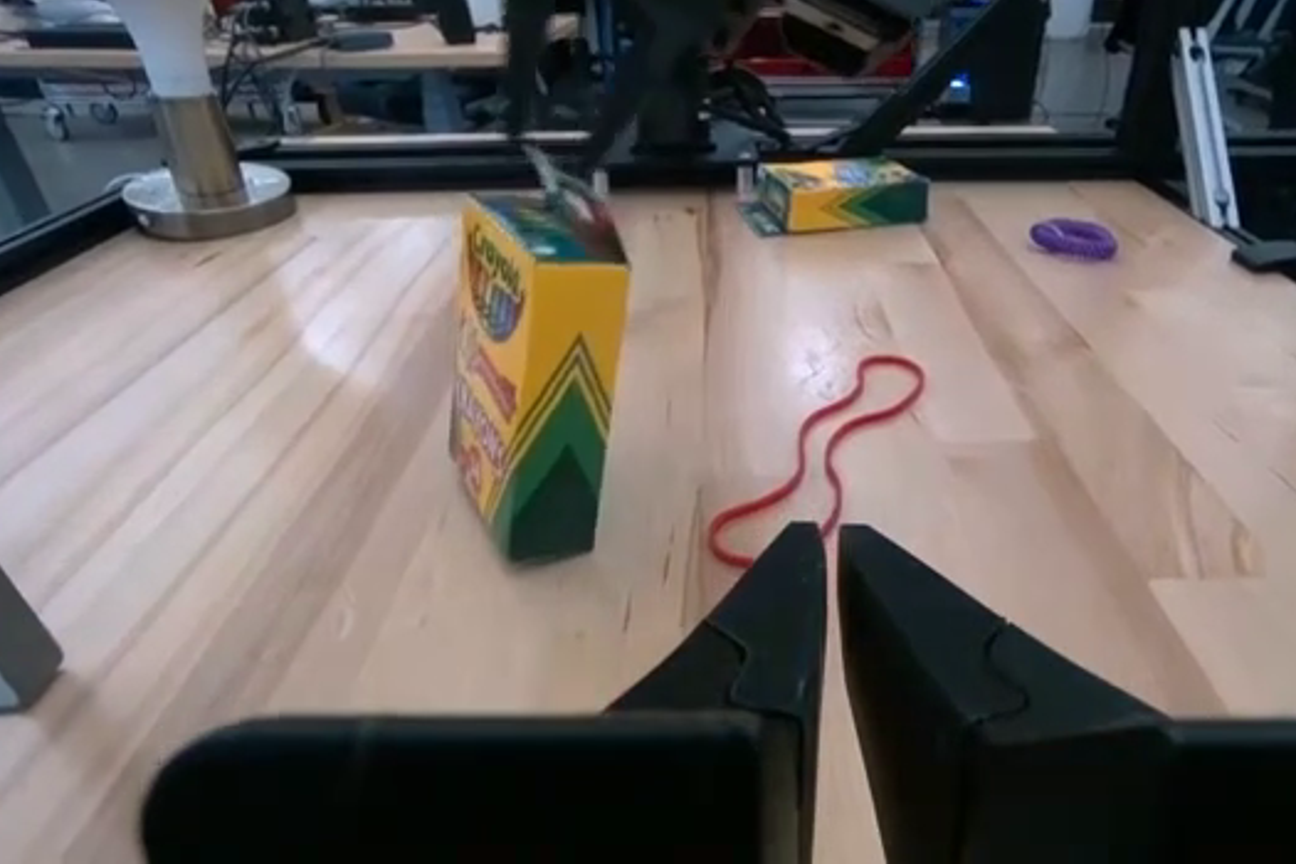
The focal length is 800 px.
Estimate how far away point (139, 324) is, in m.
0.407
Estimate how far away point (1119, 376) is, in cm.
35.7
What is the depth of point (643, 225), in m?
0.530
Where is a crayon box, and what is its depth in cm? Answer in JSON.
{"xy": [536, 369], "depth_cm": 21.7}
